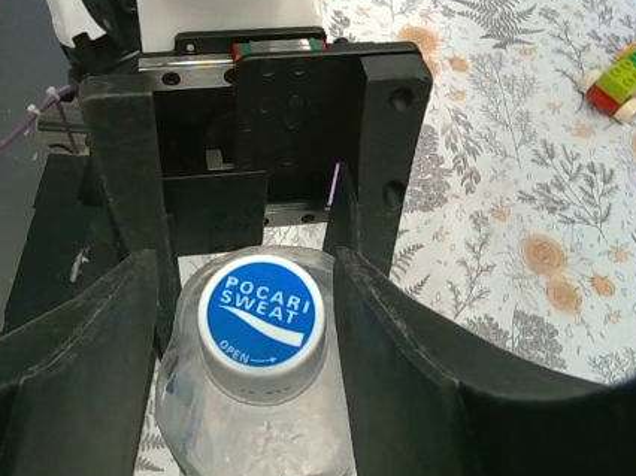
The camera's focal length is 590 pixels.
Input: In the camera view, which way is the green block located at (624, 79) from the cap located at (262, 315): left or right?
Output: right
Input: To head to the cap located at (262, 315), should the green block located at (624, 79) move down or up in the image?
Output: down
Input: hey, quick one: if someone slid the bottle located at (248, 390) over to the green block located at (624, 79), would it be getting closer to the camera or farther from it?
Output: farther
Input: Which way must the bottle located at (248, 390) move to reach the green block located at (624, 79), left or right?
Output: right
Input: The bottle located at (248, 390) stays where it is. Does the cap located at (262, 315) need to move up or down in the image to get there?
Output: down
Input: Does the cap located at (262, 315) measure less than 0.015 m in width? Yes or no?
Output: No
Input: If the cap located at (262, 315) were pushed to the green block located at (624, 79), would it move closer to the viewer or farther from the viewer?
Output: farther
